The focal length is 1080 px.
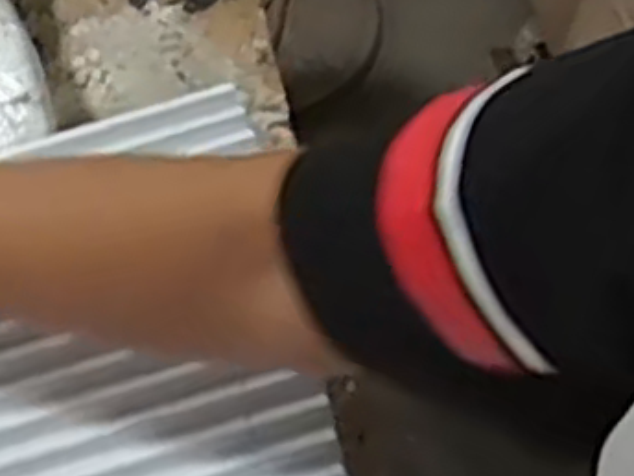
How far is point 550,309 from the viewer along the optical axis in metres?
0.304

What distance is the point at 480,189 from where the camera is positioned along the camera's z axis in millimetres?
294

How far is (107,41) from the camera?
2.379 feet

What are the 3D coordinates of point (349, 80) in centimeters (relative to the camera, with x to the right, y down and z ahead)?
(4.5, -23.8, 166.5)

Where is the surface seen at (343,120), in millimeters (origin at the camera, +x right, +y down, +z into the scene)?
(36, -175, 1644)

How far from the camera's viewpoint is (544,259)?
29.1 centimetres

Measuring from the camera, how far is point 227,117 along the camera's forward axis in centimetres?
58.0

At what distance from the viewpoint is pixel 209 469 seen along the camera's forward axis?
50.0 centimetres

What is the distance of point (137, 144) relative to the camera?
1.890ft

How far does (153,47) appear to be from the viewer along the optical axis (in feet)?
2.377

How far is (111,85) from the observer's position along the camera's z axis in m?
0.712

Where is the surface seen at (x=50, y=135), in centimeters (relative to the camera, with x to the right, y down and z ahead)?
(-14.4, -5.5, 57.7)

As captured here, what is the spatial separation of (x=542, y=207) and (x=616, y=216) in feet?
0.061
